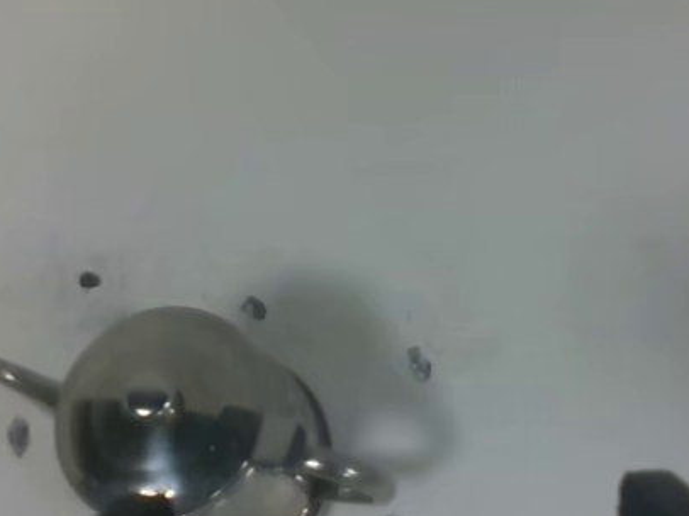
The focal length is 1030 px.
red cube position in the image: no red cube in view
distance from camera to pixel x=425, y=129: 18.5 in
pixel x=12, y=140 distance from viewpoint: 19.4 in
